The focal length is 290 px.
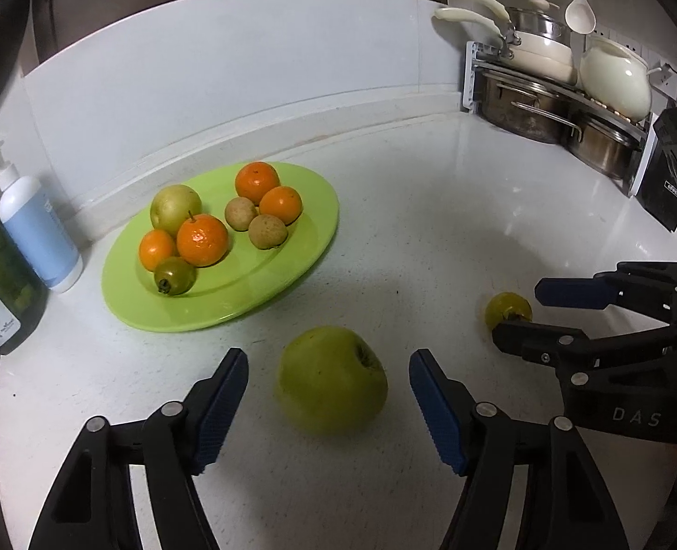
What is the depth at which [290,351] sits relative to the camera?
11.5 cm

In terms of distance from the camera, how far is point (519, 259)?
7.90 inches

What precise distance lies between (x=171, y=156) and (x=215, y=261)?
0.20 m

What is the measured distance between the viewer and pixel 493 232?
8.84 inches

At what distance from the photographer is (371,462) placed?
0.11 m

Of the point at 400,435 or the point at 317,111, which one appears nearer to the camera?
the point at 400,435

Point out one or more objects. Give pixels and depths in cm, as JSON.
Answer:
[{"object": "green plate", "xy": [281, 284], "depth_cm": 17.1}, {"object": "green apple", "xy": [332, 384], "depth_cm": 10.2}]

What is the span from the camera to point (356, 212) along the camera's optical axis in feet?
0.82

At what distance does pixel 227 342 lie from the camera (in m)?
0.17

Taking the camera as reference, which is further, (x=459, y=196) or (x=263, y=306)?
(x=459, y=196)

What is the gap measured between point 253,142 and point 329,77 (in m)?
0.15

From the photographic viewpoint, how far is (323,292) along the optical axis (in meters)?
0.19

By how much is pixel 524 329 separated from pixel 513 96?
0.50m

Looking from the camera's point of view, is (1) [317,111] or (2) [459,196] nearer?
(2) [459,196]

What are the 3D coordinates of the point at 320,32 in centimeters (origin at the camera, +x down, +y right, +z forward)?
(-33.7, -2.1, 29.1)

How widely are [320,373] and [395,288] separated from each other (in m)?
0.10

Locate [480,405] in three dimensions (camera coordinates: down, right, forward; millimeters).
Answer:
(39, 44, 73)

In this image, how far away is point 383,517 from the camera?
0.308 ft
